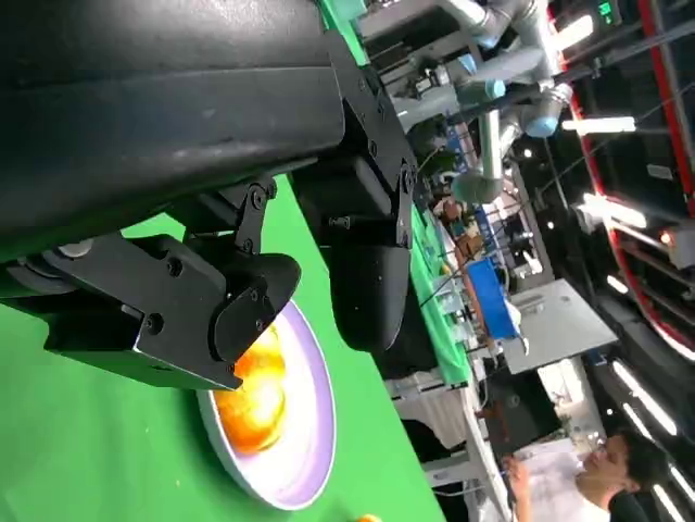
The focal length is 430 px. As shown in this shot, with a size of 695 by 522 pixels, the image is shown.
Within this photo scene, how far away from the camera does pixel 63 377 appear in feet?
0.700

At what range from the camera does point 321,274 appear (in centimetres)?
63.0

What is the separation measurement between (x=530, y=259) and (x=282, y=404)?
5.816 meters

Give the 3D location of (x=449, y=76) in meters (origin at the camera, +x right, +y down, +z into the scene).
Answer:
(0.322, -0.629, 1.435)

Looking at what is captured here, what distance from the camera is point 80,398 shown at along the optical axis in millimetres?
218

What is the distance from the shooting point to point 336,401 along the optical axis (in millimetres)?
514

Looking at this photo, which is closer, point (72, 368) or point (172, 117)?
point (172, 117)

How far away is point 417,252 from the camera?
1.079 metres

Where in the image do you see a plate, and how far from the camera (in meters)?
[307,435], 0.408 meters

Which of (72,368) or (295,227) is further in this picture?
(295,227)

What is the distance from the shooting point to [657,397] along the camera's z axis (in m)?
4.772

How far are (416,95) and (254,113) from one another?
4.919ft

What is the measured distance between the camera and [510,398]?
1423 mm

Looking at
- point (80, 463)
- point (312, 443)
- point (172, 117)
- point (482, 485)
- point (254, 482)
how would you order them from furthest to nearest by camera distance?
point (482, 485)
point (312, 443)
point (254, 482)
point (80, 463)
point (172, 117)

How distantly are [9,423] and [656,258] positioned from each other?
19.443 feet

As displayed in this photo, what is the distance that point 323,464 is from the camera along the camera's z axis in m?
0.387

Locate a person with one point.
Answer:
[607,480]

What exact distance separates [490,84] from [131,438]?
1567mm

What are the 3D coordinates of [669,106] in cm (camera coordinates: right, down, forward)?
(294.1, -146.2, 393.1)
